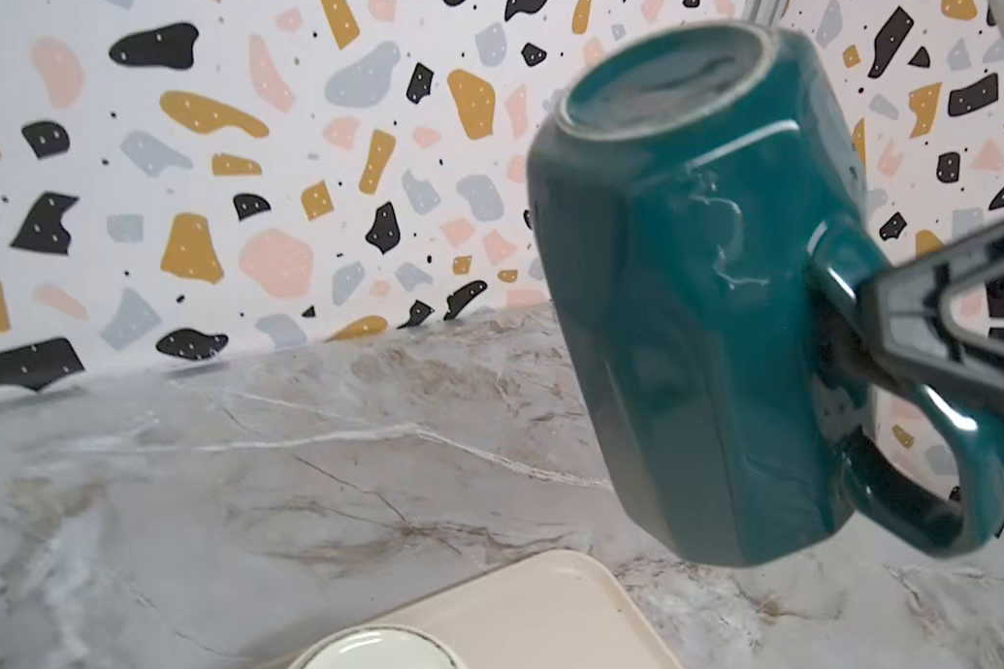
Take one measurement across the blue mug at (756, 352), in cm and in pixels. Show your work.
True size ~ 11.9 cm
Opposite edges: (607, 57), (842, 523)
Size in the image = sqrt((842 - 607)**2 + (523 - 57)**2) = 522 px
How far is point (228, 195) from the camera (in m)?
0.473
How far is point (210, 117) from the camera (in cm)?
44.0
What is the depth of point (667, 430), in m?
0.151
